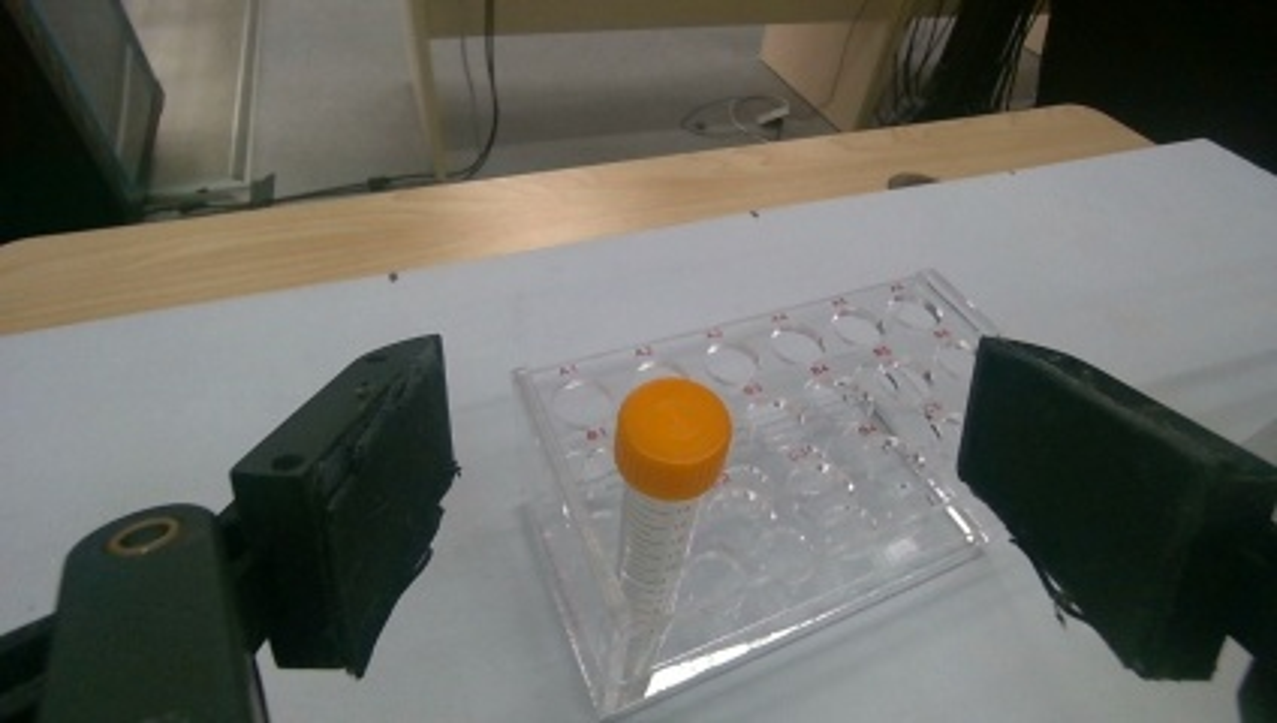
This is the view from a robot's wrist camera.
Query: Quick check: the orange cap wider than 10mm? (Y/N)
Result: Y
